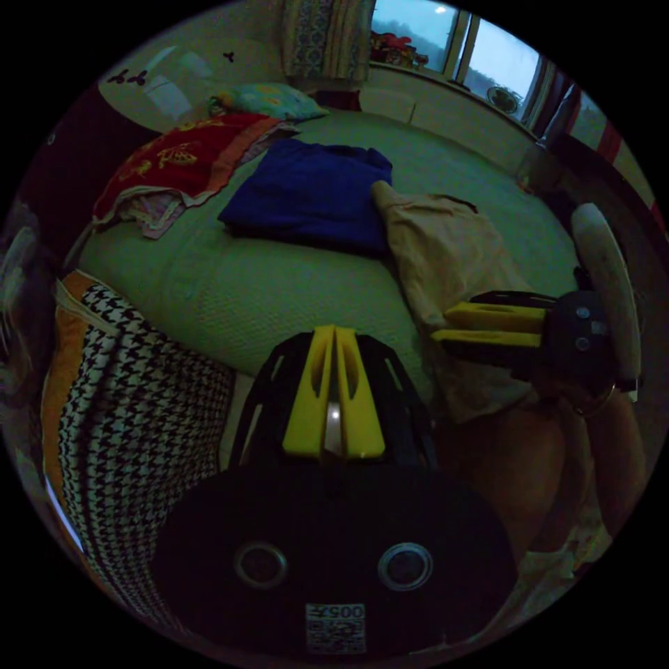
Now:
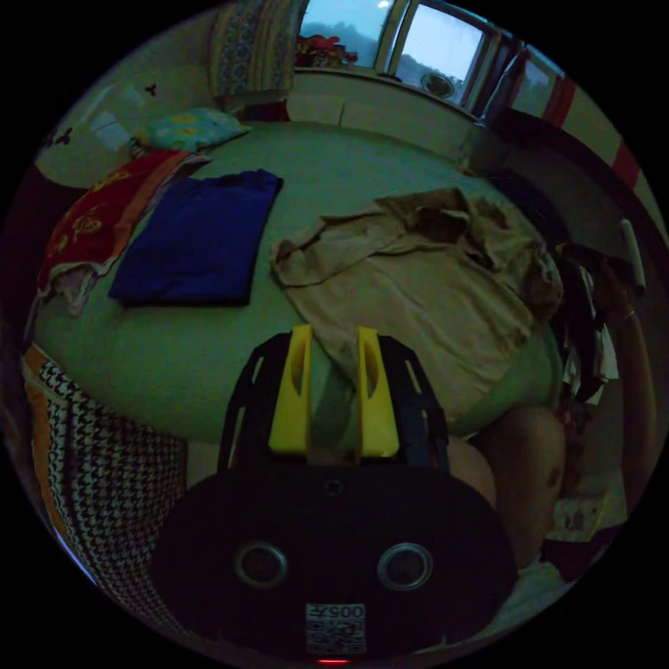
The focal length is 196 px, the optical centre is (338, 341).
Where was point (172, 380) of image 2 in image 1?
[297, 313]
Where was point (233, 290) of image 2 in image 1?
[374, 241]
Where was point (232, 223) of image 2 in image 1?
[360, 186]
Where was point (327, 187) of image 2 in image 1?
[427, 179]
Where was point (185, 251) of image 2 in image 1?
[316, 197]
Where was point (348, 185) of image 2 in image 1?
[442, 181]
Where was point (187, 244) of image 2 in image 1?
[317, 192]
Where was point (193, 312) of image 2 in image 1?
[324, 253]
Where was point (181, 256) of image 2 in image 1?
[312, 201]
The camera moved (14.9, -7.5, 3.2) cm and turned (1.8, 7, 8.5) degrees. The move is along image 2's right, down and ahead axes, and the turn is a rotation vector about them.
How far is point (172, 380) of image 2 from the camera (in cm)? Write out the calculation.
In image 1: (297, 313)
Lens distortion: too large to triangulate
Depth ≈ 22.0 cm
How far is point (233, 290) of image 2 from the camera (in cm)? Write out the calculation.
In image 1: (374, 241)
Lens distortion: too large to triangulate
Depth ≈ 25.2 cm
